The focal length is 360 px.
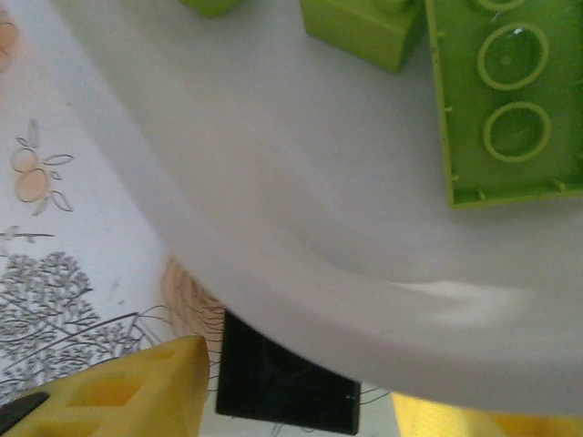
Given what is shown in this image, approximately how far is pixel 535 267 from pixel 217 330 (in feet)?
0.294

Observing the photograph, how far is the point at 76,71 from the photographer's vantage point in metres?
0.044

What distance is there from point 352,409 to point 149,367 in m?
0.043

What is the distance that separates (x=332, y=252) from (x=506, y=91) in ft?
0.190

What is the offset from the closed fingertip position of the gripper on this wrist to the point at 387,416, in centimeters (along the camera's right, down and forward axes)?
(2.4, 1.8, 0.1)

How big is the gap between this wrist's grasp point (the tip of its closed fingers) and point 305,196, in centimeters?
4.3

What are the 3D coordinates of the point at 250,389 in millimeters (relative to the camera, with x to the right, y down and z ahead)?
(-10, 38, 78)

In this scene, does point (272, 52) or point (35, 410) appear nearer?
point (35, 410)

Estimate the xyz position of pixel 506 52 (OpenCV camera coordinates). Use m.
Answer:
(0.047, -0.036, 0.077)

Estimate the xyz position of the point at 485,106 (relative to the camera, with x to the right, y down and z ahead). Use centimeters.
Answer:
(4.3, -2.6, 8.0)

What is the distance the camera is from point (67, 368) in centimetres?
11.1

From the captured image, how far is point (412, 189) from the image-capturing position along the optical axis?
9.9 centimetres

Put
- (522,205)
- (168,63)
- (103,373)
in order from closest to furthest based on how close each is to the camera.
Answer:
(103,373)
(522,205)
(168,63)

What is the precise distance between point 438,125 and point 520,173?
2.6cm

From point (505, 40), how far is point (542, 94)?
0.014 metres

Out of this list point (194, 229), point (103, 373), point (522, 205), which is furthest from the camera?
point (522, 205)

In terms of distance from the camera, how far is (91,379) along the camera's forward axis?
6.9 cm

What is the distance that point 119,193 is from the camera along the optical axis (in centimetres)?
11.6

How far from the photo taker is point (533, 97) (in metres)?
0.078

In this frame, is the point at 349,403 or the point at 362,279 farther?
the point at 362,279

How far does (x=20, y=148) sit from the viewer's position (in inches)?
4.89

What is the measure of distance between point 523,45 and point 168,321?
11.6 cm

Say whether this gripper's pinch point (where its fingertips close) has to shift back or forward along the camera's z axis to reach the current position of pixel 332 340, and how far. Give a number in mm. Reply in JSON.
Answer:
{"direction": "back", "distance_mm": 57}

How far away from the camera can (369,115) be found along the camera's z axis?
10.3cm

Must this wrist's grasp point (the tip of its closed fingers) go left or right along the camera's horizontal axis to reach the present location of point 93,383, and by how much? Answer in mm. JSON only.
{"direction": "left", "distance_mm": 40}

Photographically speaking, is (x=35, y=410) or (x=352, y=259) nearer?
(x=35, y=410)

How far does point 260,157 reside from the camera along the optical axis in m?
0.109
